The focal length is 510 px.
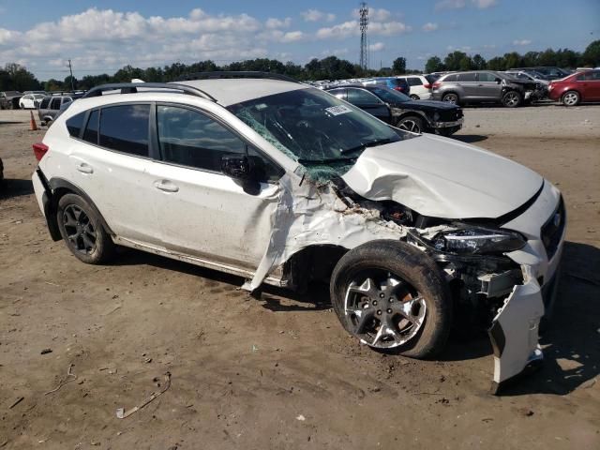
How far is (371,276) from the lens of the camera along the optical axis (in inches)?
135

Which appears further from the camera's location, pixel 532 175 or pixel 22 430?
pixel 532 175

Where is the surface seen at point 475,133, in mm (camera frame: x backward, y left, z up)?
(-14820, -5116, 2660)

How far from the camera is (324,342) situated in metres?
3.70

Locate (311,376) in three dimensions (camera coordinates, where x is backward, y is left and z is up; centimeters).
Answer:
(-332, -8, -99)

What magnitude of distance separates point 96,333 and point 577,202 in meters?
5.93

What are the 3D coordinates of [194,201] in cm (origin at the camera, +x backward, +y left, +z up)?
(-410, 85, 19)

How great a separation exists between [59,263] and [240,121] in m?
2.98

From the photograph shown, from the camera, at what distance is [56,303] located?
4664 millimetres

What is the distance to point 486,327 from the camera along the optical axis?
3262 mm

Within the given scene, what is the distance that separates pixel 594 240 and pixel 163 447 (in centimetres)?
464

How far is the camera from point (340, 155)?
13.1ft

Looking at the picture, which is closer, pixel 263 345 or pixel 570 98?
pixel 263 345

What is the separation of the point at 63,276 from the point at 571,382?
4.64 m

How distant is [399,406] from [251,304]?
1.73 m

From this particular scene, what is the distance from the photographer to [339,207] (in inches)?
139

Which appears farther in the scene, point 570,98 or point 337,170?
point 570,98

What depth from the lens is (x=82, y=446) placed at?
2.85 m

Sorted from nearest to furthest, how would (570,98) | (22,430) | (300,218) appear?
(22,430)
(300,218)
(570,98)

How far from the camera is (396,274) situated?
323 centimetres

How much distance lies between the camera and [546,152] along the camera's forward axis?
34.5 ft

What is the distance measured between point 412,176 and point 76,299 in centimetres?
326

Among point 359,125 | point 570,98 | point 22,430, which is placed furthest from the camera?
point 570,98
